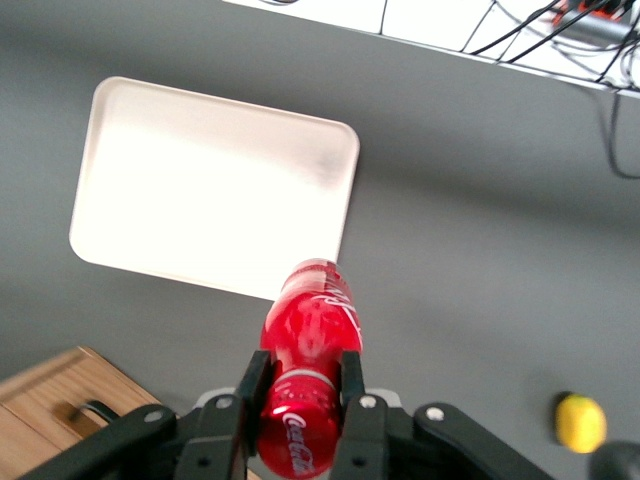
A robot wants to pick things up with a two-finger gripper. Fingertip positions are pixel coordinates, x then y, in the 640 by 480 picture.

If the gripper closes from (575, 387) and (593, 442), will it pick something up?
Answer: Yes

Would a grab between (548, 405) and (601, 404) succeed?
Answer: Yes

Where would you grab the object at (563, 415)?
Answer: [[543, 420], [605, 426]]

